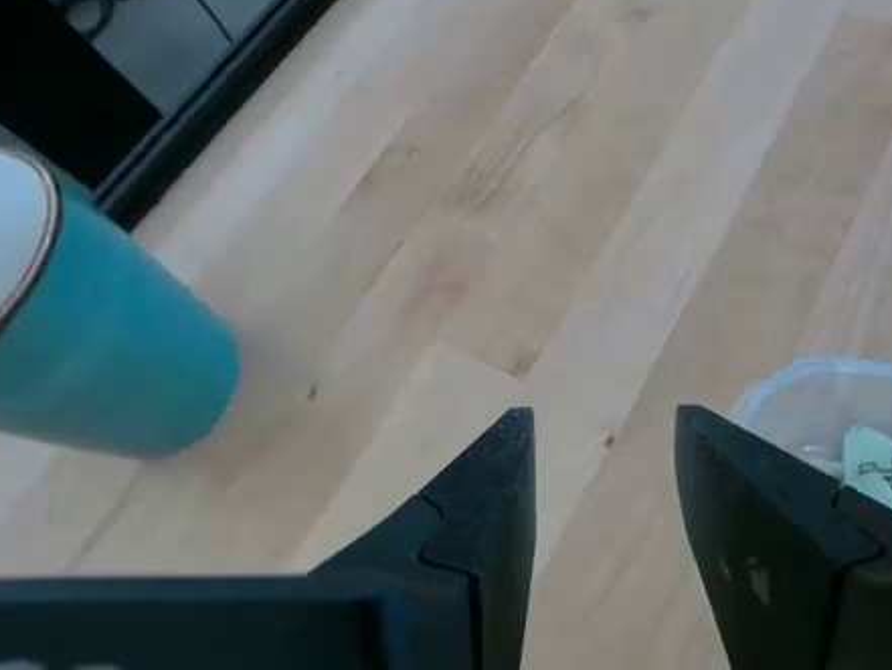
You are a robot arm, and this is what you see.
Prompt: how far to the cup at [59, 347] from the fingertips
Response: Approximately 0.211 metres

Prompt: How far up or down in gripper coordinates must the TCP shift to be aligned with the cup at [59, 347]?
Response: 0.032 metres down

